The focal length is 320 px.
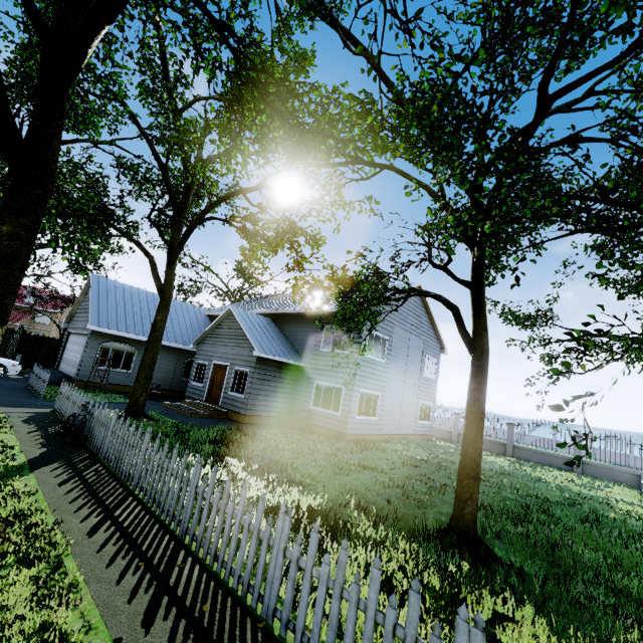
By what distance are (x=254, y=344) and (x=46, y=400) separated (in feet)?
28.2

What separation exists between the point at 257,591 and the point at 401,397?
52.8 feet

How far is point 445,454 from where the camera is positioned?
1631cm

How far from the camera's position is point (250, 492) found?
6.56 meters

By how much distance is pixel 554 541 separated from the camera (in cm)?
671

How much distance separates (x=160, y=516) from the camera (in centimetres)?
527

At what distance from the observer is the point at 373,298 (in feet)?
24.5

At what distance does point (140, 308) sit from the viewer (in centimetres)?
2059

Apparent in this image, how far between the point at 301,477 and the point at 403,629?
579 centimetres

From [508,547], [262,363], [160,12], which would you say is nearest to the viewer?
[508,547]

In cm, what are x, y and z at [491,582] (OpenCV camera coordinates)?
(255, 390, 481)

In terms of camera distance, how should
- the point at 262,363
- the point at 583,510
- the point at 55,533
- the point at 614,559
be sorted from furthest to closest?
the point at 262,363, the point at 583,510, the point at 614,559, the point at 55,533

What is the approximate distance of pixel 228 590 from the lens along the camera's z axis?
3.81 m

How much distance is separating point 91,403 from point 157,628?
24.8ft

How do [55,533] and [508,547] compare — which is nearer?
[55,533]

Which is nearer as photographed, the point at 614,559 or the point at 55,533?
the point at 55,533

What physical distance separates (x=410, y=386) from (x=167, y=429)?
544 inches

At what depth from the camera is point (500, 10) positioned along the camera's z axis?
18.4ft

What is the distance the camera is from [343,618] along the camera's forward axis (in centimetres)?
360

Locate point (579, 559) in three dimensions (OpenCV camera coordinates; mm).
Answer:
(4725, 4356, 5895)

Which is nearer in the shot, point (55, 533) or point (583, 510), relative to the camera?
point (55, 533)

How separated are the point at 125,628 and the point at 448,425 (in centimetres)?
5146

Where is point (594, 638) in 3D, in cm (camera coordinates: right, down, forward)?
(333, 387, 393)
